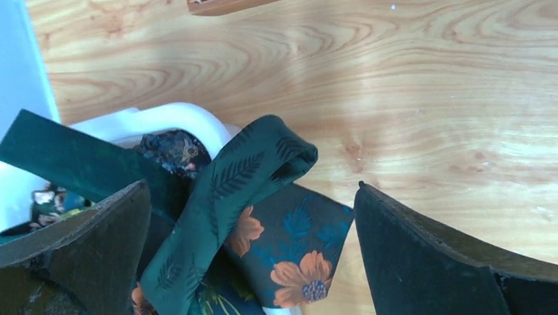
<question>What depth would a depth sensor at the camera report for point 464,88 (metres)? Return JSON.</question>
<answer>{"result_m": 0.266}</answer>
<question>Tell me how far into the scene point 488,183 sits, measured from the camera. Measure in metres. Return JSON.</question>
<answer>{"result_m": 0.283}</answer>
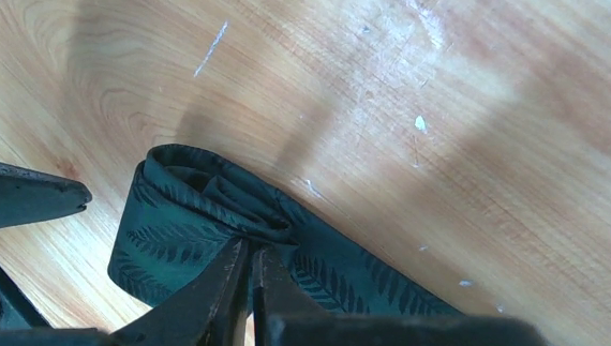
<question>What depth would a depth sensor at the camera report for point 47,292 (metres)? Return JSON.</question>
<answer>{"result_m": 0.252}</answer>
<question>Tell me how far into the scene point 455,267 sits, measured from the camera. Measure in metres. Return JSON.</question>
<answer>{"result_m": 0.134}</answer>
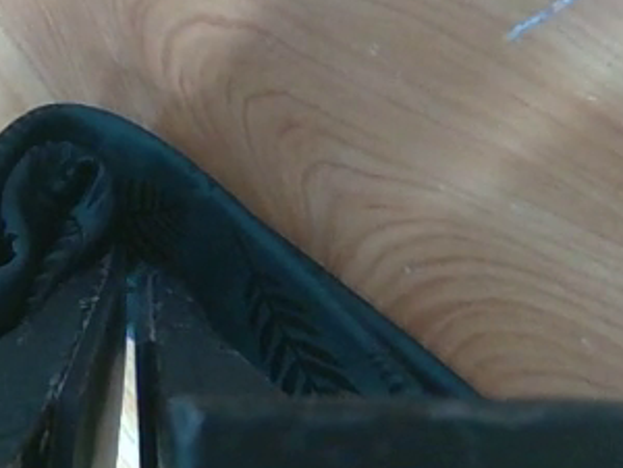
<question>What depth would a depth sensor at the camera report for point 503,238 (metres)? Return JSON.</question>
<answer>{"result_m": 0.120}</answer>
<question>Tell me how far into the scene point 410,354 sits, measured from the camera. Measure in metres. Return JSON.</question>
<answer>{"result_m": 0.131}</answer>
